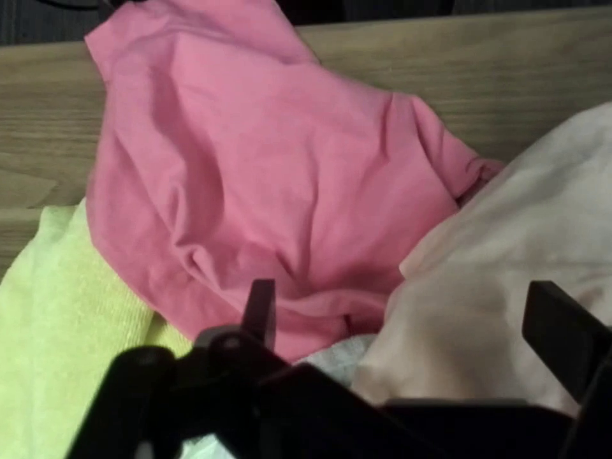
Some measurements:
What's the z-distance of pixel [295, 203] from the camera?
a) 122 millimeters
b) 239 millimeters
b
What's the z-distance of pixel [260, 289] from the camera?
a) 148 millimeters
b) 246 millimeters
a
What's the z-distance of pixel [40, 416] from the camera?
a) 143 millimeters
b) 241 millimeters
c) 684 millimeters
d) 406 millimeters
b
